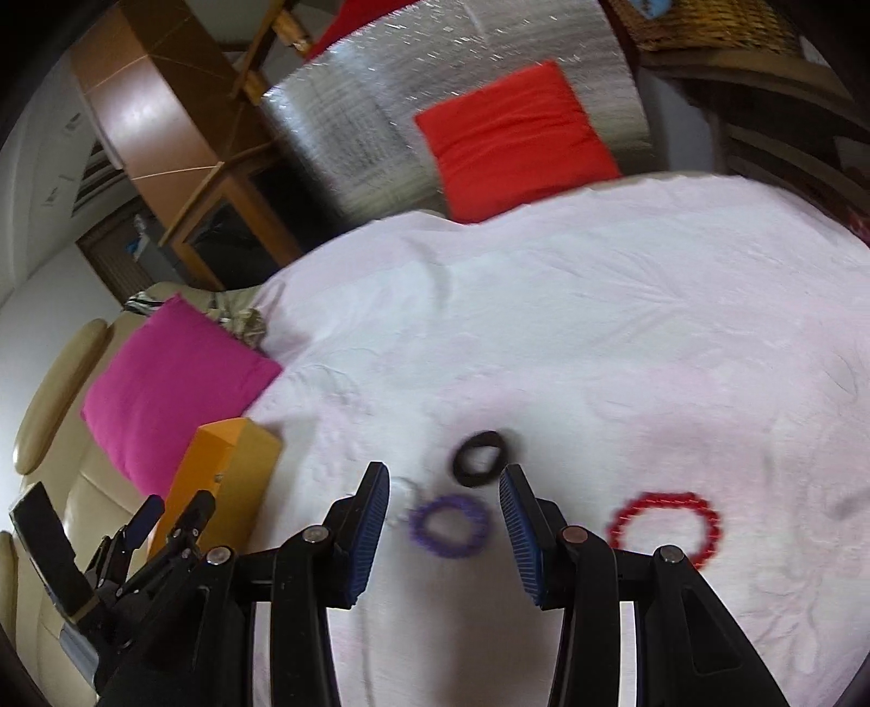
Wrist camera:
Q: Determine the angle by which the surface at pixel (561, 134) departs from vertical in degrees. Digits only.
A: 40
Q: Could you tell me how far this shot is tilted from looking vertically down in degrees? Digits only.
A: 55
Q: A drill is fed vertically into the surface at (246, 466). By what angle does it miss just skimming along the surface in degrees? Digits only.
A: 0
